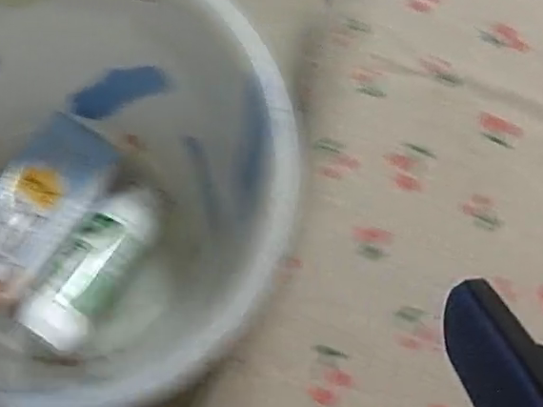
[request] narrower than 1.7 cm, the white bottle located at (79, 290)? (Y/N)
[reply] N
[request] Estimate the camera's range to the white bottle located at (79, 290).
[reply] about 31 cm
